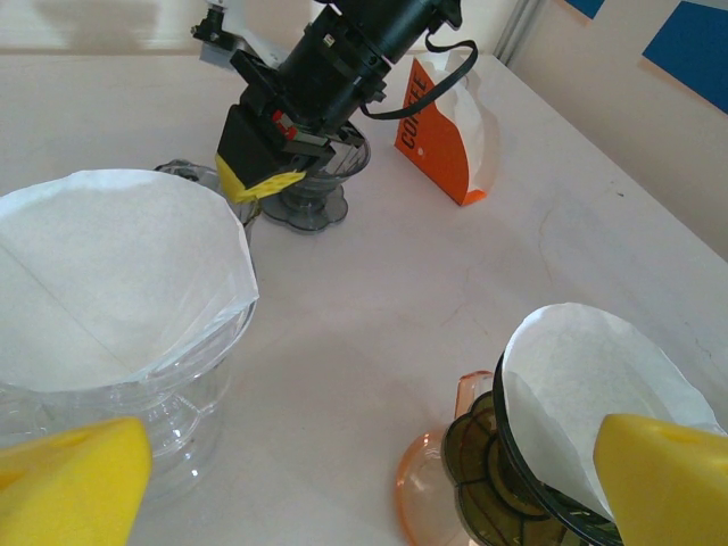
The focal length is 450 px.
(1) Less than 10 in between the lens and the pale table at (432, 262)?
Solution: nope
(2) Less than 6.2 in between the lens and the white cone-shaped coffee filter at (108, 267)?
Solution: nope
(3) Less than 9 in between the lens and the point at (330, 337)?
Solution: nope
